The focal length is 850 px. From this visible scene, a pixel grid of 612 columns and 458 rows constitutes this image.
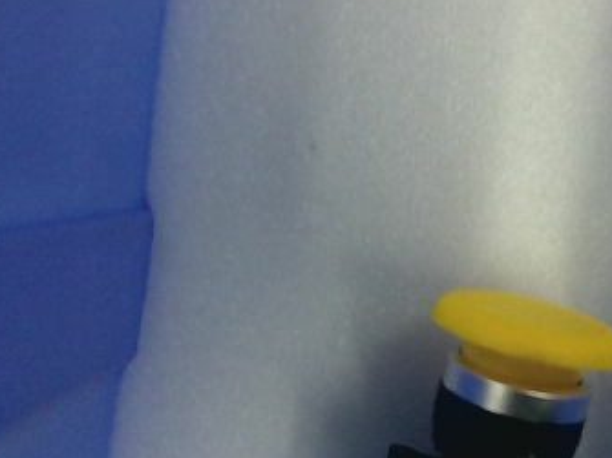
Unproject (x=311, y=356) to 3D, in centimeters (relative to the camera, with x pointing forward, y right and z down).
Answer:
(19.0, 0.1, 2.8)

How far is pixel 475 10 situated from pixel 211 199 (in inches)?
2.80

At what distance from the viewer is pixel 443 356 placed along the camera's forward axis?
0.615 ft

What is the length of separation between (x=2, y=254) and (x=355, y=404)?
0.090 metres

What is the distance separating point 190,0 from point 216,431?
95 millimetres

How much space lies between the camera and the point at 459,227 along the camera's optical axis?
185mm

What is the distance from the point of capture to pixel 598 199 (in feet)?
0.595

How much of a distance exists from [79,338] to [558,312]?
0.097 meters

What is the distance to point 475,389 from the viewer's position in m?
0.158

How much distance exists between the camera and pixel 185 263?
7.54 inches

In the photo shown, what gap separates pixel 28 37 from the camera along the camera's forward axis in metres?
0.129

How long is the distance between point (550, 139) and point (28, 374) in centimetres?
11.4

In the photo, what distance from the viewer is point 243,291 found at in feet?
0.626

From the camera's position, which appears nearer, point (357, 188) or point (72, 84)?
point (72, 84)

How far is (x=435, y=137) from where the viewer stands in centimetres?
18.5

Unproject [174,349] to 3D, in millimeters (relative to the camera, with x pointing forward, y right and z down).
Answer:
(193, -29, 27)

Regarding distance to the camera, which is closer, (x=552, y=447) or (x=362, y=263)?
(x=552, y=447)

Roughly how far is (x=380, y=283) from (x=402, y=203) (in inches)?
0.73

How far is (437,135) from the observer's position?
18.4 cm

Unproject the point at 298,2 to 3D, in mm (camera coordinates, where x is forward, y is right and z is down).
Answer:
(186, -1, -49)
